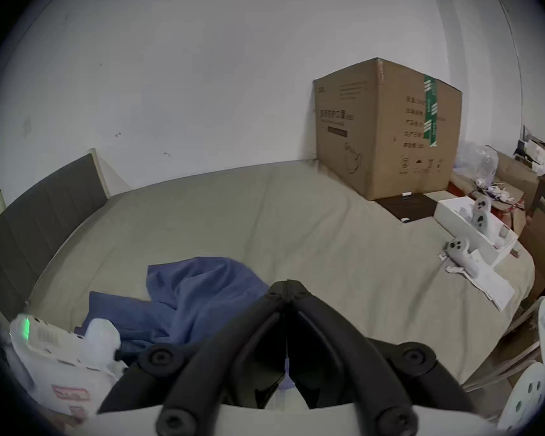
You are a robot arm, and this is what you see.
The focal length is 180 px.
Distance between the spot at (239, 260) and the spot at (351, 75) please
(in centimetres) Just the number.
72.6
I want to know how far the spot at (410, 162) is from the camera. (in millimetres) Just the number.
526
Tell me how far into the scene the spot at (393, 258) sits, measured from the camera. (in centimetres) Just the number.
35.8
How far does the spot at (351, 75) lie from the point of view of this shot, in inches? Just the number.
19.5
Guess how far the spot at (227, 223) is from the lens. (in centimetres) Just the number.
55.2
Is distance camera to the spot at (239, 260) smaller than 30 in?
Yes.
